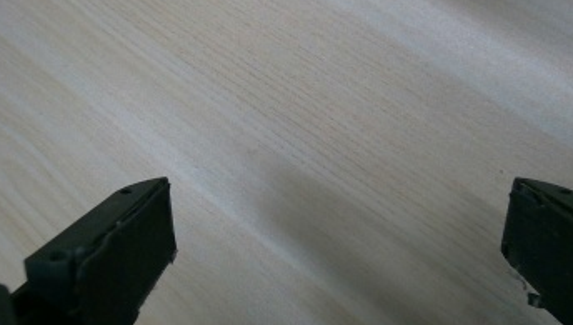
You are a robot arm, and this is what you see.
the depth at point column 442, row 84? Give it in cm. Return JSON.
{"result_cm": 11.3}
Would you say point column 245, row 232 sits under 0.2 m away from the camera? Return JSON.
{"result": true}
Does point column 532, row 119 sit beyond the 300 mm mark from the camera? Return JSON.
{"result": false}
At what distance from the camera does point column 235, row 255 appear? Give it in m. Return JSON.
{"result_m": 0.132}
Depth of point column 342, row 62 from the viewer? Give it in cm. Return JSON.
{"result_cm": 12.2}
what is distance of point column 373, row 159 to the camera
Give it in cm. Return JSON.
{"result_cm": 11.9}
